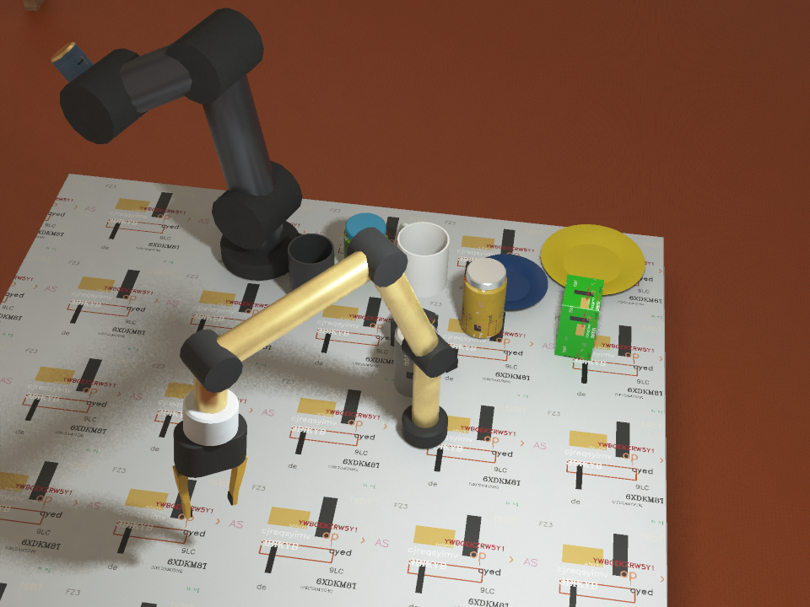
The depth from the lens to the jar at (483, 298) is 2.02 meters.
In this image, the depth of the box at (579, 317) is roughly 2.00 meters.
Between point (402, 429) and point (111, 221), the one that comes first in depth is point (402, 429).
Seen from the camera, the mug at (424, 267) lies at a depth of 2.11 meters.
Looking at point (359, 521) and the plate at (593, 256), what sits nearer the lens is point (359, 521).
